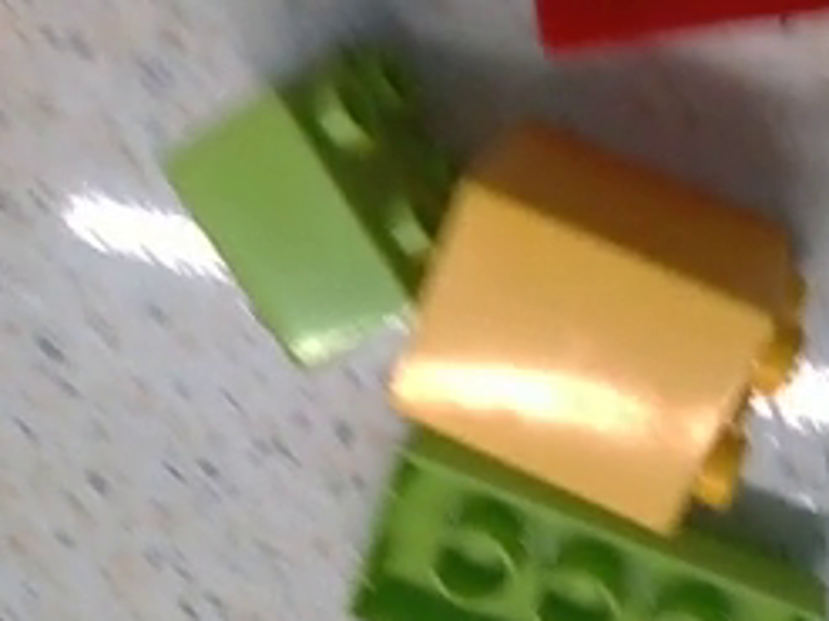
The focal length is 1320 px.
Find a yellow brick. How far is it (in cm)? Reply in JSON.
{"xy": [605, 313], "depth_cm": 15.0}
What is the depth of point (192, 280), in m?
0.20
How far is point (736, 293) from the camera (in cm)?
14.8
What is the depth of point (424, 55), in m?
0.18
